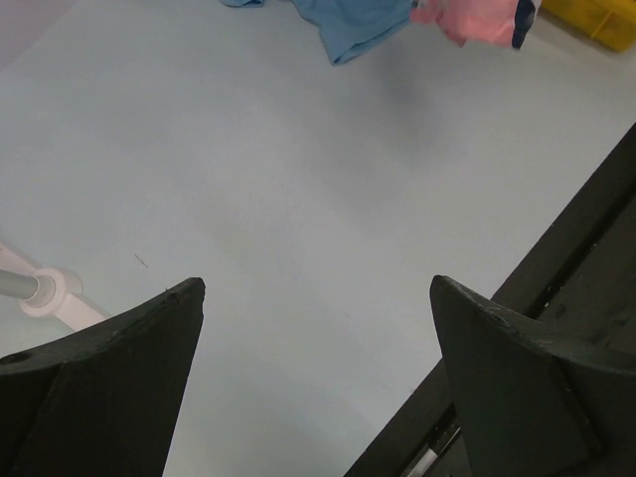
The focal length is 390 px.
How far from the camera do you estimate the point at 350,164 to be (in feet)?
1.448

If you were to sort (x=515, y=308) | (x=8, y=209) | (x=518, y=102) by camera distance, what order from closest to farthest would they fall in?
(x=515, y=308), (x=518, y=102), (x=8, y=209)

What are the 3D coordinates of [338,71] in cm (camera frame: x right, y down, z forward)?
(2.1, -21.0, 47.6)

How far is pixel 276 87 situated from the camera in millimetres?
481

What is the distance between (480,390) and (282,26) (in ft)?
1.716

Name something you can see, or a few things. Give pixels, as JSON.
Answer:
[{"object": "shorts", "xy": [477, 20]}]

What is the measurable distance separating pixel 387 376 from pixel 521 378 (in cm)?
31.3

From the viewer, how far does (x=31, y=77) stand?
54.3cm

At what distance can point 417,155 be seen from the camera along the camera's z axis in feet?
1.424

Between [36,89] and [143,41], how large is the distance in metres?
0.165

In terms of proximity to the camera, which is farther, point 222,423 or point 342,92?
point 342,92

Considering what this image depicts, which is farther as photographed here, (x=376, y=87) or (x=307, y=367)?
(x=376, y=87)

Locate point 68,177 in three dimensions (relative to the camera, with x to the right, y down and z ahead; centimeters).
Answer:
(-32.1, -8.1, 48.8)

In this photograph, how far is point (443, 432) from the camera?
1.181 feet

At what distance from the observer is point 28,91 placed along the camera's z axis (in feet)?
1.759

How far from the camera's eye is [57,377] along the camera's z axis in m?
0.068

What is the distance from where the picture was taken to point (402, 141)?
1.446 ft

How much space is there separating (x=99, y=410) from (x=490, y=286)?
1.233 ft
